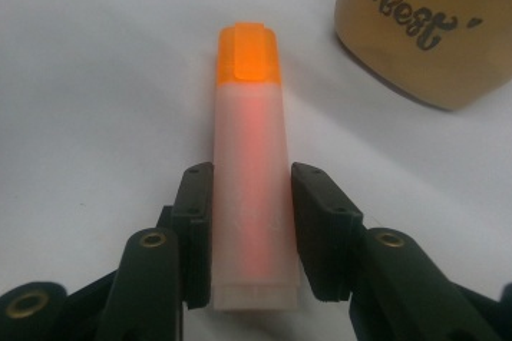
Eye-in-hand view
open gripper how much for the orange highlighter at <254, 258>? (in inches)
0.8
